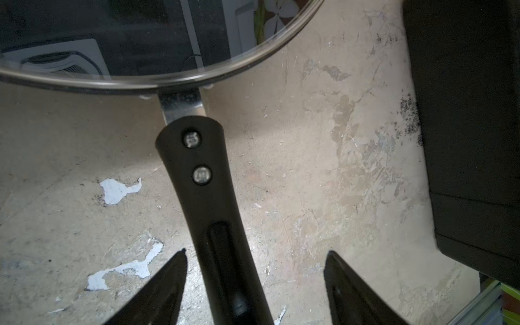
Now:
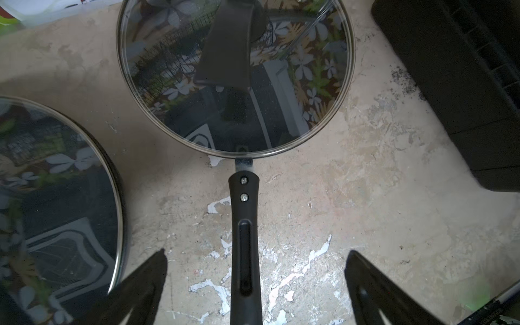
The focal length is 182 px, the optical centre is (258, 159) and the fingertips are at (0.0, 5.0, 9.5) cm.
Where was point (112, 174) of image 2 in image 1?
out of view
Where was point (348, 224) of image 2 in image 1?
[308, 294]
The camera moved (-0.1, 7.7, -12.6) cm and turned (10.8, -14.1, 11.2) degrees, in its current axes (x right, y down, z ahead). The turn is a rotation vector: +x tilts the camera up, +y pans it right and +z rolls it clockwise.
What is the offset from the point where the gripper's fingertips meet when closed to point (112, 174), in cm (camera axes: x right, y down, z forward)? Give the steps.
Match in image 1: out of view, so can't triangulate
Depth by eye ≈ 19.9 cm
Right of the camera ≈ -15.9 cm
Down from the camera ≈ 1.5 cm
From the fingertips = (right, down, depth) − fingertips = (-15.9, 1.5, 19.9) − (0.0, 5.0, 9.5) = (-15.9, -3.5, 10.4) cm
Between the fingers? no
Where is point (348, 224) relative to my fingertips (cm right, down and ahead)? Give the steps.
Match in image 1: (308, 294)
Lens distortion: small
Without the rotation = (308, 294) rotated by (-10.8, 14.1, -11.2) degrees = (417, 361)
Parallax in y = 361 − 224 = 137 px
Pixels from centre = 361 − 159 = 202 px
Depth = (focal length × move down − pixels from centre × move ahead) / parallax = (182 × 7.7 − 202 × (-12.6)) / 137 = (1401.4 − (-2545.2)) / 137 = 3946.6 / 137 = 28.8 cm
Right of the camera ≈ 14.3 cm
Down from the camera ≈ 9.6 cm
From the fingertips = (right, down, depth) − fingertips = (14.3, 9.6, 28.8) − (0.0, 5.0, 9.5) = (14.3, 4.6, 19.3) cm
Between the fingers? no
